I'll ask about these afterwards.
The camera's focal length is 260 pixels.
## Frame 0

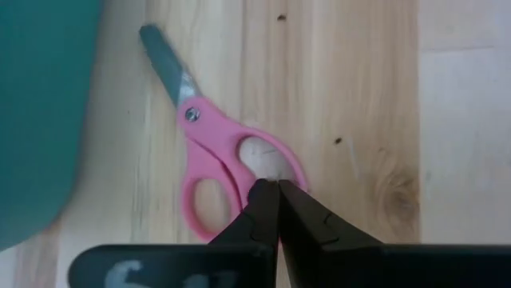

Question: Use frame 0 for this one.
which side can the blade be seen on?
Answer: left

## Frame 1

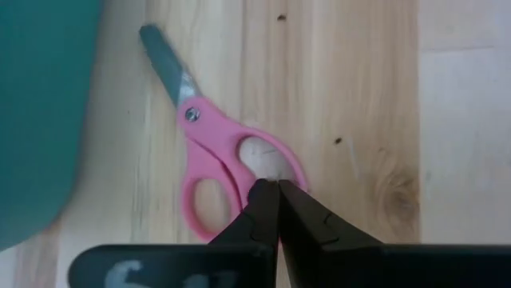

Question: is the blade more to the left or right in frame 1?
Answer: left

